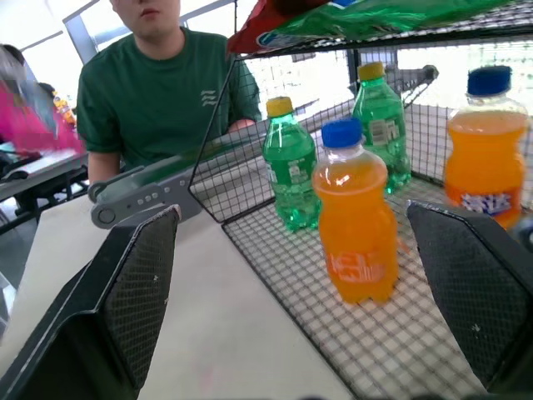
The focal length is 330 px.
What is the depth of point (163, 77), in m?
0.831
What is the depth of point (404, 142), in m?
0.408
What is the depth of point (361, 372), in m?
0.239
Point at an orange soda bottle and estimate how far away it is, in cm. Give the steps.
Pixel: (360, 217)
Edge pixels: (319, 215), (389, 206)
Apparent size = √((389 − 319)² + (215 − 206)²) = 71 px
True size ≈ 5.5 cm
Distance from the camera = focal length × true size ÷ apparent size = 330 × 5.5 ÷ 71 = 25.6 cm
